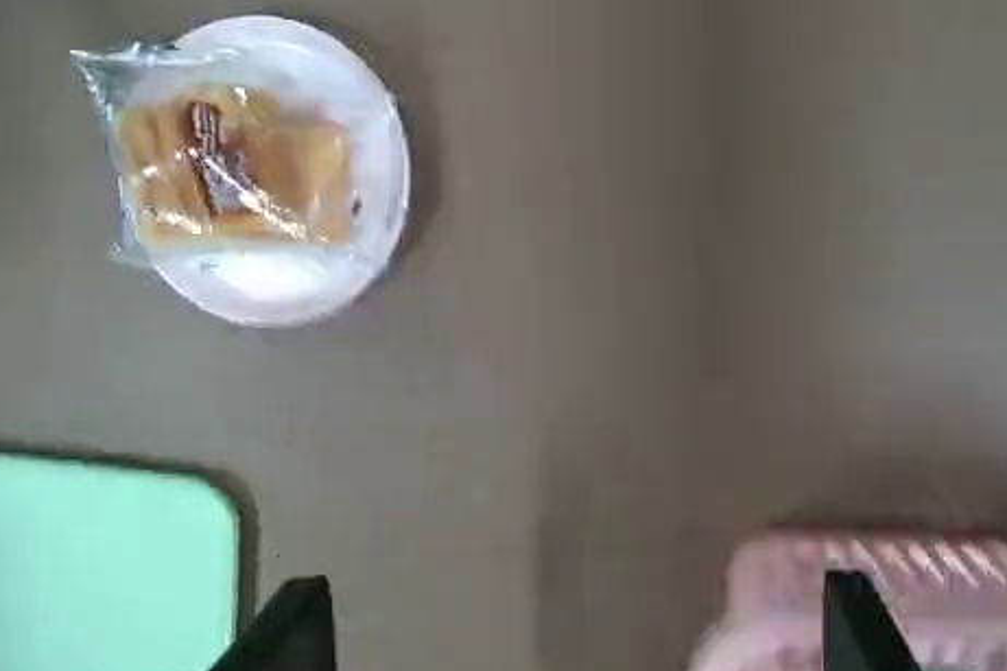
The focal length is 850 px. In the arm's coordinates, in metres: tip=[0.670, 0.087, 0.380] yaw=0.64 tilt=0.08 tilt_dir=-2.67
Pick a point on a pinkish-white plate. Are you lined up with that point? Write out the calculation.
Pinkish-white plate: pixel (271, 287)
Spot straight below the gripper: (670, 310)
Offset right in the picture ~ -0.251 m
Offset up in the picture ~ 0.013 m
Picture right, in the arm's axes = (cos(yaw), sin(yaw)) = (cos(0.64), sin(0.64)) = (0.802, 0.597)
Picture up, in the arm's axes = (-sin(yaw), cos(yaw)) = (-0.597, 0.802)
Move = offset right * picture right + offset up * picture up = -0.251 * (0.802, 0.597) + 0.013 * (-0.597, 0.802) = (-0.209, -0.139) m
New position = tip + move = (0.670, 0.087) + (-0.209, -0.139) = (0.461, -0.052) m
Length of the move = sqrt((-0.209)**2 + (-0.139)**2) = 0.251 m
Lined up (within 0.02 m)? 0.251 >= 0.02, so no
